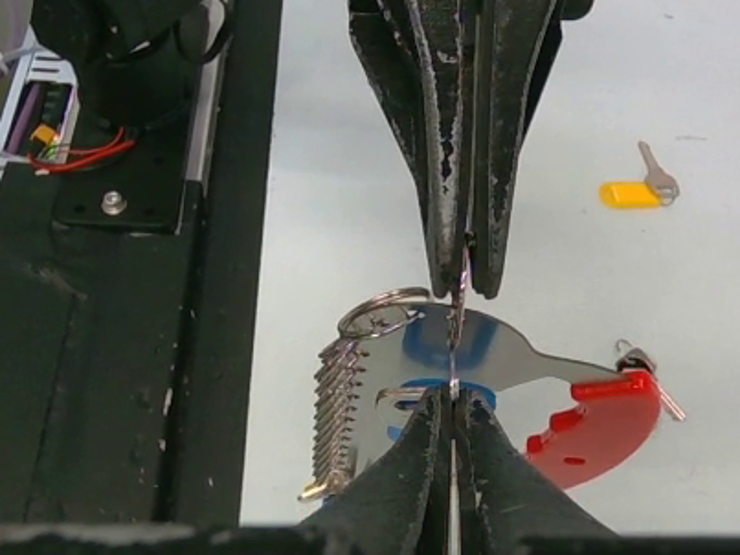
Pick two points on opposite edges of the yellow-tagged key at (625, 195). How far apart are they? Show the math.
Physical size: about 4.2 cm
Endpoints: (601, 195), (658, 195)
Size in the image = 658 - 601 = 57 px
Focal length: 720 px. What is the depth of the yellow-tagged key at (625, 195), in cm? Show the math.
Distance = focal length * physical size / size in the image = 720 * 4.2 / 57 = 53.1 cm
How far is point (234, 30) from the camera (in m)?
0.533
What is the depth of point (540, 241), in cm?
48.1
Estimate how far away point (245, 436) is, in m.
0.390
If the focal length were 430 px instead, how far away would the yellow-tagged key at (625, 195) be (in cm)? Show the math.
Distance = focal length * physical size / size in the image = 430 * 4.2 / 57 = 31.7 cm
